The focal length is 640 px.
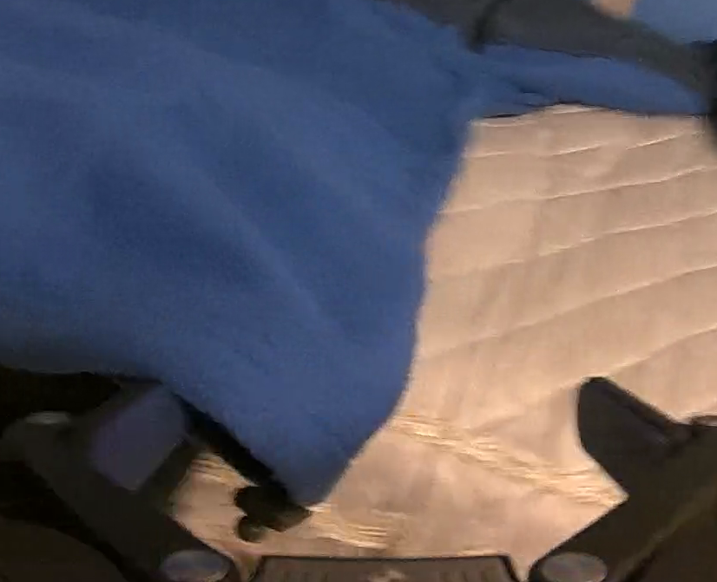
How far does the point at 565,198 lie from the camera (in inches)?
17.11

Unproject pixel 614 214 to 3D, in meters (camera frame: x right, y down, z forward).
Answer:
(0.182, -0.052, 0.431)

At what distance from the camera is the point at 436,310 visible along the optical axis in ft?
1.170

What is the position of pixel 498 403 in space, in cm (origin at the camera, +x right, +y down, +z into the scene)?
(7.2, 6.0, 32.6)

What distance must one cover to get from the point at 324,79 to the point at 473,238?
16.8cm

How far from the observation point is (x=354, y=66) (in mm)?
466

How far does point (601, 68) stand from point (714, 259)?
0.203m

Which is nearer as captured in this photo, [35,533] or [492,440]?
[35,533]

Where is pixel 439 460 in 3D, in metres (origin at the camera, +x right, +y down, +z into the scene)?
(0.039, 0.083, 0.304)

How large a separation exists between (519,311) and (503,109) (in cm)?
19.8

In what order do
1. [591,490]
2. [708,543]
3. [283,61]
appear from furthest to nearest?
[283,61] → [591,490] → [708,543]

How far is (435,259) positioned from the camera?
379 millimetres

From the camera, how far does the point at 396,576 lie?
0.060 m

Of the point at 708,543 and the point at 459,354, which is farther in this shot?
the point at 459,354

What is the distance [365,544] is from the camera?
276mm

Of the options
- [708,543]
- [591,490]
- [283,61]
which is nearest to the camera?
[708,543]

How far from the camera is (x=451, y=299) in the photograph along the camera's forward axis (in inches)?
14.28

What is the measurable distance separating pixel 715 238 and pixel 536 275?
0.566ft

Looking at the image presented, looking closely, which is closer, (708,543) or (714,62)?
(708,543)

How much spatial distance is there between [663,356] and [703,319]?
5.4 centimetres

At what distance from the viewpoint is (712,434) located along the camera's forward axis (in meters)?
0.083

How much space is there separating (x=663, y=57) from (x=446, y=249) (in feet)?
1.086

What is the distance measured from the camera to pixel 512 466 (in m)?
0.306
